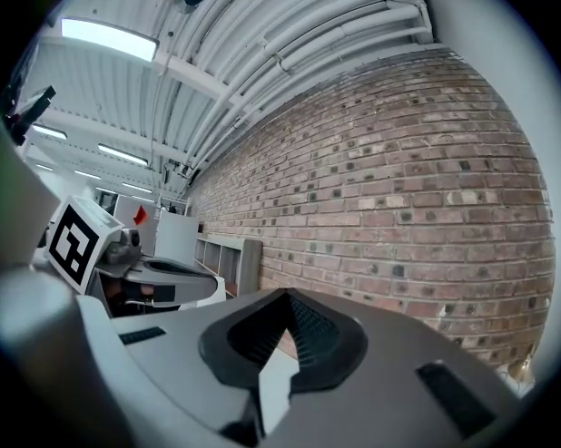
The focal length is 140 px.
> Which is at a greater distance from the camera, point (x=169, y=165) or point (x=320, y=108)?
Point (x=169, y=165).
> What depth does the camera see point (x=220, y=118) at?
About 1.47 m.
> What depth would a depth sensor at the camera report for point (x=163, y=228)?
About 1.32 m.
